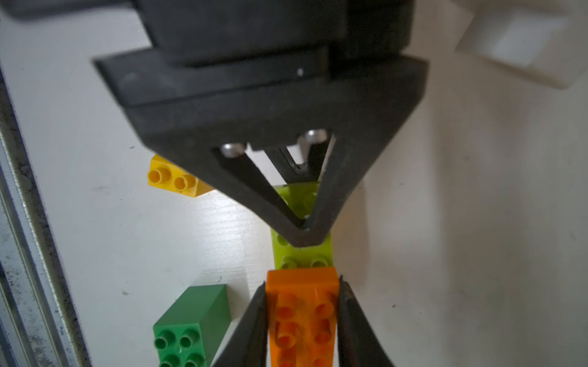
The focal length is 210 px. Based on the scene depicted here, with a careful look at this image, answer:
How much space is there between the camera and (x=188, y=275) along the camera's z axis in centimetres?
16.7

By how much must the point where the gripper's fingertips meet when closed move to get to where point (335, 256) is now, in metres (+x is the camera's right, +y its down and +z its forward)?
(0.030, 0.004, 0.064)

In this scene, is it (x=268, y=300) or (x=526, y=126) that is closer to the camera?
(x=268, y=300)

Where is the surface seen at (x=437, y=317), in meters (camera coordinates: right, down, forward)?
(0.112, 0.101, 0.163)

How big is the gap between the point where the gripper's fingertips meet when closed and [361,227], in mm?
79

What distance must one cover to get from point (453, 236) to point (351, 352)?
0.132 metres

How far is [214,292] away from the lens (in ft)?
0.521

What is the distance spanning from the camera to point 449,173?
0.147 metres

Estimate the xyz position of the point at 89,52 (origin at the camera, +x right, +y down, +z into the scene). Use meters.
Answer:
(-0.147, -0.085, 0.146)

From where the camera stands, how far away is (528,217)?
14.9 cm

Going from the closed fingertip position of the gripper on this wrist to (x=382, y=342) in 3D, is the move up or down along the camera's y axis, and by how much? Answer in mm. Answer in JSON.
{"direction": "down", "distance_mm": 72}

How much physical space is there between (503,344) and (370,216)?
146 millimetres

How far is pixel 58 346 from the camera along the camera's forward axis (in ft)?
0.585

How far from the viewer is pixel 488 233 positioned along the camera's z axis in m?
0.152

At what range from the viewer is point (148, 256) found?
16.6 cm

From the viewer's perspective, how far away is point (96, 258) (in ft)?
0.550

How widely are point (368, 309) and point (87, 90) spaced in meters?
0.262

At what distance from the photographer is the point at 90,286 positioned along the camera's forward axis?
171mm

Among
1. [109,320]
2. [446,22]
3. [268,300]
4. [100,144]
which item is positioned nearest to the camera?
[268,300]

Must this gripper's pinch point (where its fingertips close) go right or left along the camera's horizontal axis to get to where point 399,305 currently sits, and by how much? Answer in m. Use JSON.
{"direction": "right", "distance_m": 0.081}

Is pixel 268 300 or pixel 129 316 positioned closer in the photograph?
pixel 268 300

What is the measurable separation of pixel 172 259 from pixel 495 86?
0.262 m

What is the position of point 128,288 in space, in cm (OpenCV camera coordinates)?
(-13.9, 8.4, 17.0)

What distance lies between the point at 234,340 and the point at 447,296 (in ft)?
0.559

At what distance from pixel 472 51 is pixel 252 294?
0.741 ft

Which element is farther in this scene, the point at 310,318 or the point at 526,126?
the point at 526,126

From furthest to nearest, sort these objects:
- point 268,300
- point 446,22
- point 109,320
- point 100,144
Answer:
point 109,320, point 100,144, point 446,22, point 268,300
